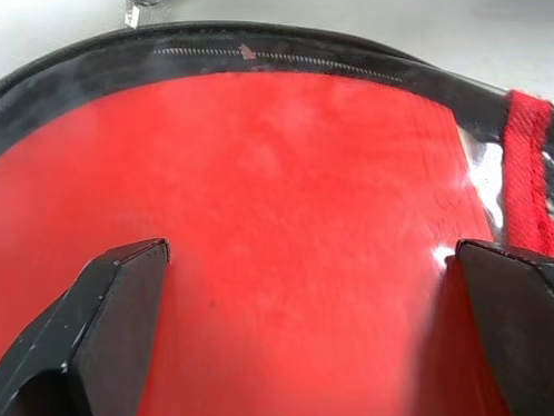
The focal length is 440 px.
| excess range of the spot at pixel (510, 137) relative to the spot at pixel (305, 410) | 0.034 metres |
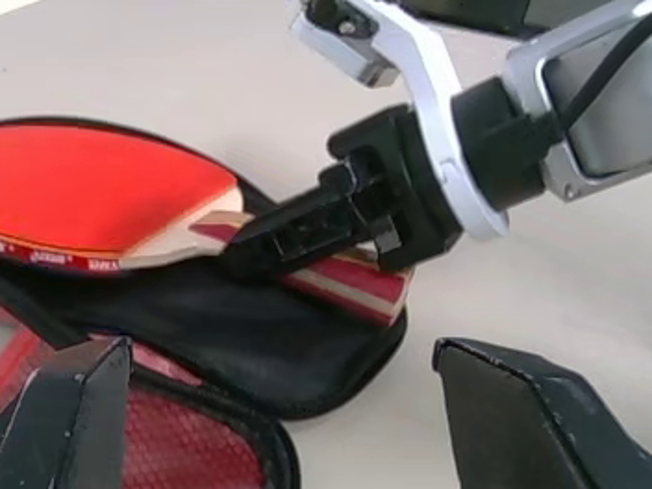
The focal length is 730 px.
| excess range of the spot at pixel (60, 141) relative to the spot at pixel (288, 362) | 0.109 metres |
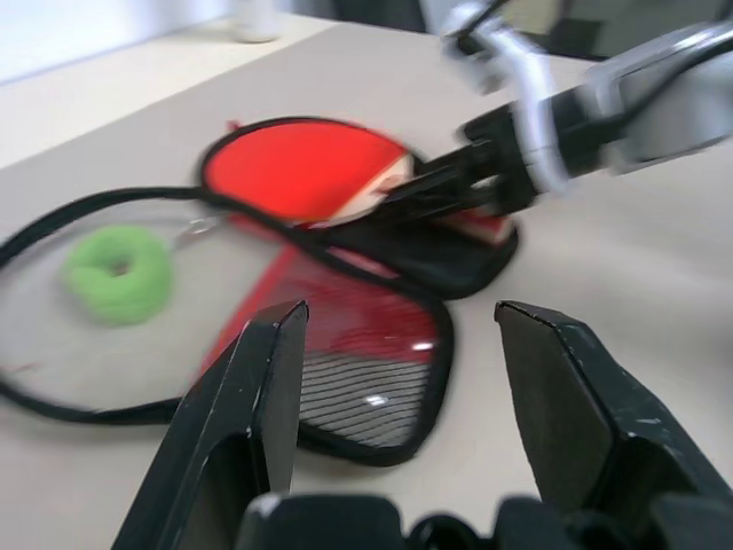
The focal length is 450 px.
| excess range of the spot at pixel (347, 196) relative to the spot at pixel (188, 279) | 0.065 metres |
